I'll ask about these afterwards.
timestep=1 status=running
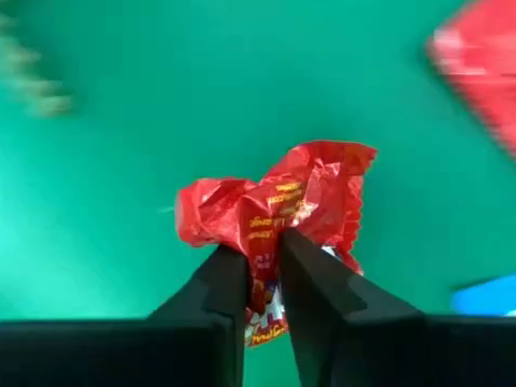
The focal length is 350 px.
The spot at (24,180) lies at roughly 16.8 cm from the camera.
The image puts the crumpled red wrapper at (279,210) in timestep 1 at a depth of 9.7 cm.
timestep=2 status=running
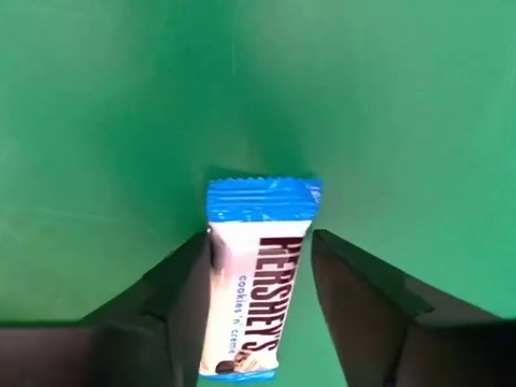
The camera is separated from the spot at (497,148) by 11.1 cm.
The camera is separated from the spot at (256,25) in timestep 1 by 14.0 cm.
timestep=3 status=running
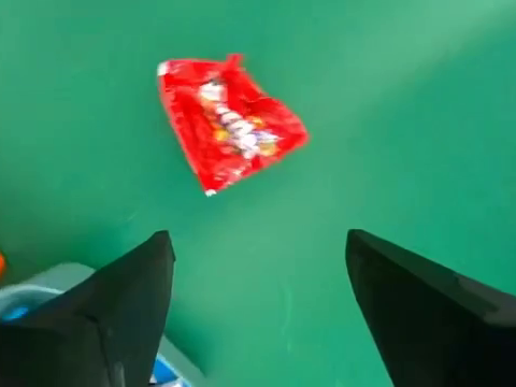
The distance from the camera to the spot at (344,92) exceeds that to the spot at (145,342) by 14.6 cm.
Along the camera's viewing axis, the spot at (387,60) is 22.5 cm out.
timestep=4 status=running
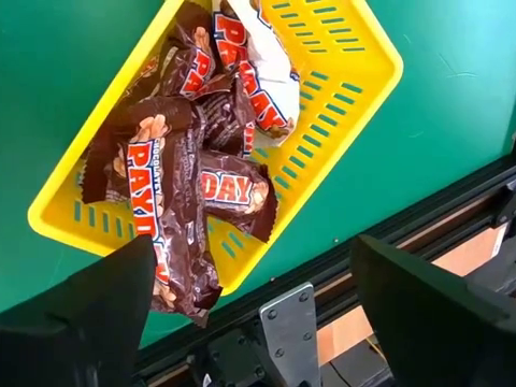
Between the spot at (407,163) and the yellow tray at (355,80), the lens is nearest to the yellow tray at (355,80).
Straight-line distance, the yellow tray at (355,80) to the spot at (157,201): 12.4 cm.
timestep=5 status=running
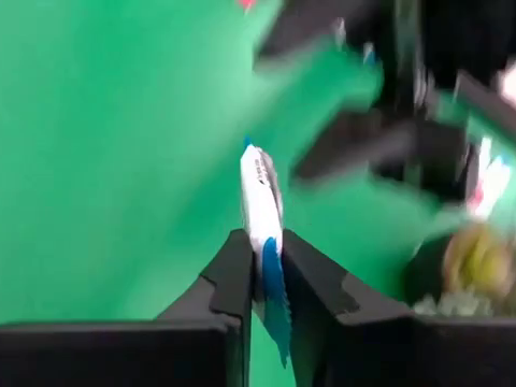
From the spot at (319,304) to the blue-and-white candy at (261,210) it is 5.1 cm.
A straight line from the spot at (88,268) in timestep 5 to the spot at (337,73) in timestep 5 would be 35.4 cm long.
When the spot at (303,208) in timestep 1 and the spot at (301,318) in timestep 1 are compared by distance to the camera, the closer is the spot at (301,318) in timestep 1.
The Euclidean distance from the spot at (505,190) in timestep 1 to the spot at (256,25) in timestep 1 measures 11.4 cm.
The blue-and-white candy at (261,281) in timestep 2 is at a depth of 10.4 cm.
